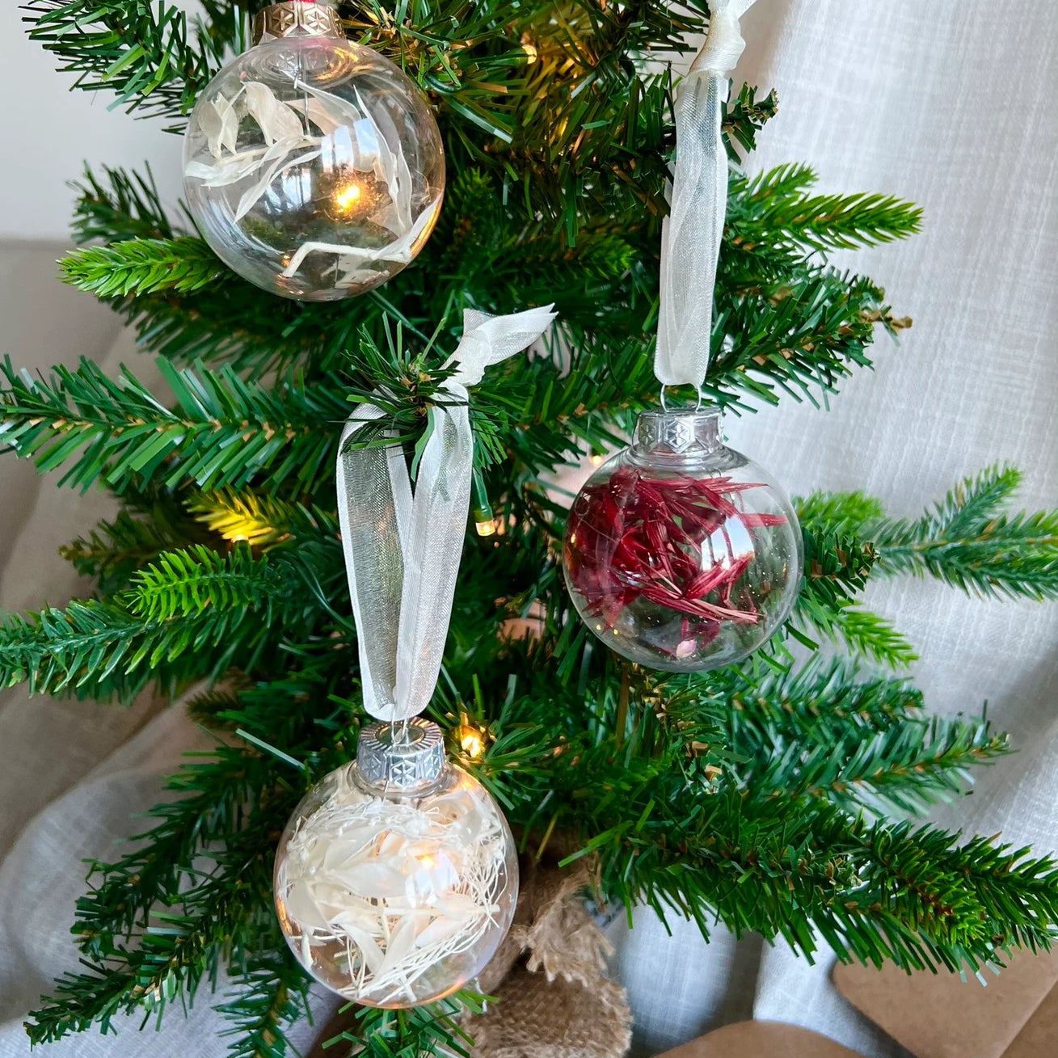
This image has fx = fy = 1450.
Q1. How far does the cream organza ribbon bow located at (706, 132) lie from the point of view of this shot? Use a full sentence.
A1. The range from the camera to the cream organza ribbon bow located at (706, 132) is 14 inches.

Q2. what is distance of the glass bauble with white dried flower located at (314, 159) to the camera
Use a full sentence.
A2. By my estimate, the glass bauble with white dried flower located at (314, 159) is 13 inches from the camera.

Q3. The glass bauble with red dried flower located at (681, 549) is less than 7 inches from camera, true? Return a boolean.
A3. false

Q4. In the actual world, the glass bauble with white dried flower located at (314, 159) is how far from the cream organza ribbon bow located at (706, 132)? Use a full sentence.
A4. The vector from the glass bauble with white dried flower located at (314, 159) to the cream organza ribbon bow located at (706, 132) has a length of 4 inches.

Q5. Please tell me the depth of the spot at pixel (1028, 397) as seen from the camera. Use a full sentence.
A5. Measured from the camera, the spot at pixel (1028, 397) is 21 inches away.

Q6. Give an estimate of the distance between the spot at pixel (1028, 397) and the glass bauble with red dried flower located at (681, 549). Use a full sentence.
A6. A string stretched from the spot at pixel (1028, 397) to the glass bauble with red dried flower located at (681, 549) would measure 9 inches.

